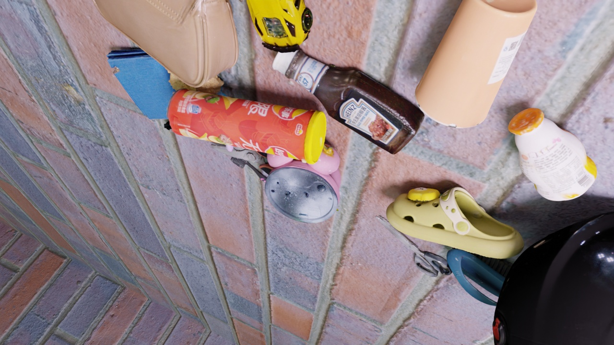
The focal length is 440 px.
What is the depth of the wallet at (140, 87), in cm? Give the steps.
Opposite edges: (117, 49), (167, 119)
Actual span across the view ≈ 14.3 cm
Apparent span = √((167 - 117)² + (119 - 49)²) = 86 px
Depth = focal length × actual span / apparent span = 440 × 14.3 / 86 = 73.2 cm
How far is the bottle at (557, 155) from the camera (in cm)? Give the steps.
Opposite edges: (518, 112), (581, 195)
Actual span across the view ≈ 11.1 cm
Apparent span = √((581 - 518)² + (195 - 112)²) = 104 px
Depth = focal length × actual span / apparent span = 440 × 11.1 / 104 = 47.0 cm
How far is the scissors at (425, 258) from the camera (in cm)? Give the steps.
Opposite edges: (377, 218), (449, 267)
Actual span across the view ≈ 15.5 cm
Apparent span = √((449 - 377)² + (267 - 218)²) = 87 px
Depth = focal length × actual span / apparent span = 440 × 15.5 / 87 = 78.4 cm
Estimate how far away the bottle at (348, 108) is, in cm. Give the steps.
Opposite edges: (279, 52), (414, 136)
Actual span across the view ≈ 20.0 cm
Apparent span = √((414 - 279)² + (136 - 52)²) = 159 px
Depth = focal length × actual span / apparent span = 440 × 20.0 / 159 = 55.3 cm
